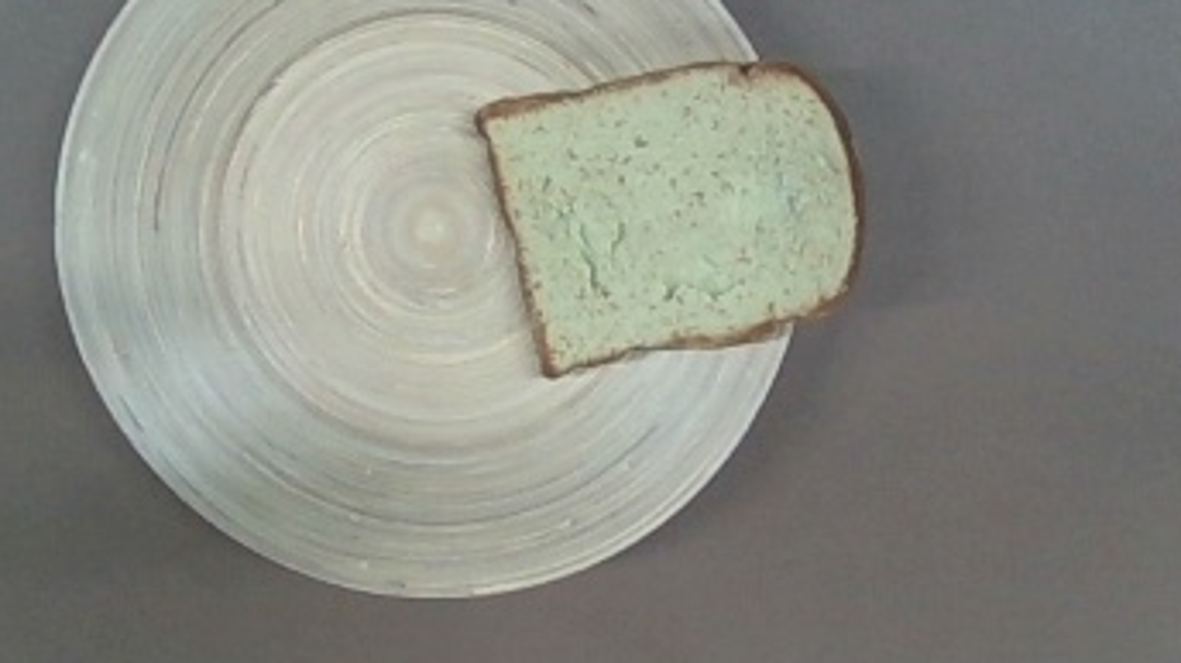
The real-world width of the bread at (684, 207) is close to 0.14 m.
Looking through the camera, the bread at (684, 207) is about 0.52 m away.
The range from the camera to the plate at (279, 228) is 0.56 m.
